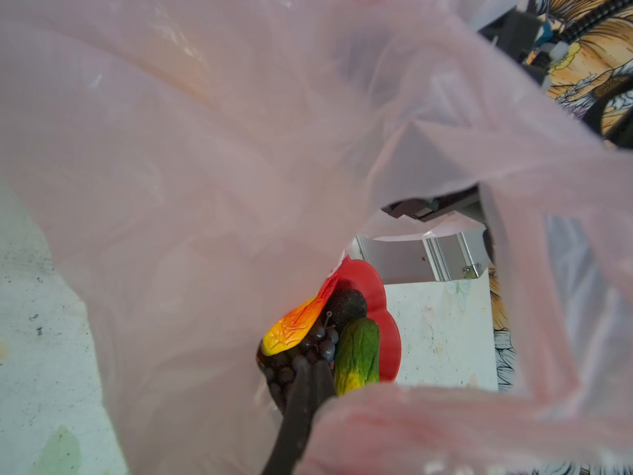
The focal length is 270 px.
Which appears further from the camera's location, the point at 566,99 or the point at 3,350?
the point at 566,99

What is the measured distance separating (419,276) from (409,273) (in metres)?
0.018

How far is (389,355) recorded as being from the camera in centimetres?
37.9

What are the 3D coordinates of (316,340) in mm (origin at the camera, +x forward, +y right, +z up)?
(305, 0, -109)

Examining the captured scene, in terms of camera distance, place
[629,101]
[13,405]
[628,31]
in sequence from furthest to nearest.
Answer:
[629,101] → [628,31] → [13,405]

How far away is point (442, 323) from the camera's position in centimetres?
52.4

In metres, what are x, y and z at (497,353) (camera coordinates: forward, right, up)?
(0.656, 0.442, -0.264)

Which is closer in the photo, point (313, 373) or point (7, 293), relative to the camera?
point (313, 373)

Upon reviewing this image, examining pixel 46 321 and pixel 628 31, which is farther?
pixel 628 31

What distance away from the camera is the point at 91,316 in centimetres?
21.4

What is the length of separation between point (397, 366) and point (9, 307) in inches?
15.73

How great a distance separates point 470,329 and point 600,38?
54.2cm

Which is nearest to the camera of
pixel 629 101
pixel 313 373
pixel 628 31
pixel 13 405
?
pixel 313 373

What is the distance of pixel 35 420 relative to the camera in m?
0.193

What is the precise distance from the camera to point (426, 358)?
0.481 metres

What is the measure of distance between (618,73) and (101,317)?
84.0cm

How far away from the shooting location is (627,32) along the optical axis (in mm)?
424

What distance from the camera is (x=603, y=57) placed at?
457mm

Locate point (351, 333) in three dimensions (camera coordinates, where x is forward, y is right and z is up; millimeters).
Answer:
(317, 41, -106)

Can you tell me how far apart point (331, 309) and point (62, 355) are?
251mm

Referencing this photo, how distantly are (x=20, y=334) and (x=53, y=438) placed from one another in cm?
7.5

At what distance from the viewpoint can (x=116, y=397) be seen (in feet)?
0.688

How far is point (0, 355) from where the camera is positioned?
0.188 meters
